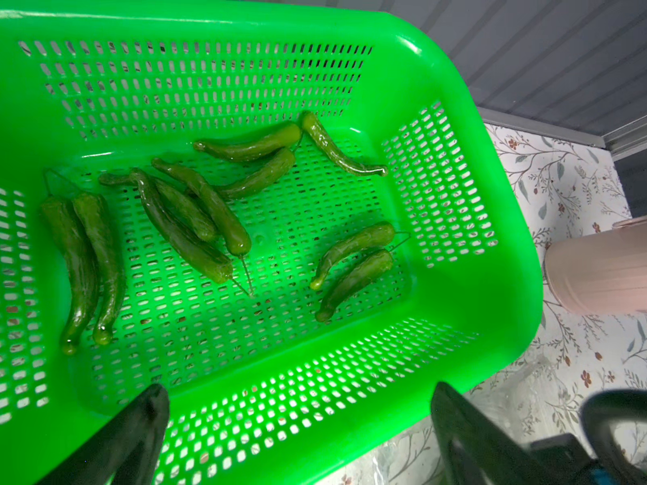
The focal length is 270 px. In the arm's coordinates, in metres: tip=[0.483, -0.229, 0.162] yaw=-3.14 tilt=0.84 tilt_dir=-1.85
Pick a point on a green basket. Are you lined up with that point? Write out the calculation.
Green basket: at (83, 88)
Where the gripper would land, going straight down: (246, 363)
Error right in the picture ~ -0.126 m
Error up in the picture ~ 0.166 m
Picture right, in the arm's axes = (cos(yaw), sin(yaw)) = (cos(-3.14), sin(-3.14)) = (-1.000, -0.002)
Picture up, in the arm's axes = (-sin(yaw), cos(yaw)) = (0.002, -1.000)
Move = error right * picture right + error up * picture up = -0.126 * (-1.000, -0.002) + 0.166 * (0.002, -1.000) = (0.126, -0.166) m
Target = tip + move = (0.483, -0.229) + (0.126, -0.166) = (0.609, -0.395) m
Distance to move = sqrt(0.126**2 + (-0.166)**2) = 0.208 m
Lined up (within 0.02 m)? 0.208 >= 0.02, so no
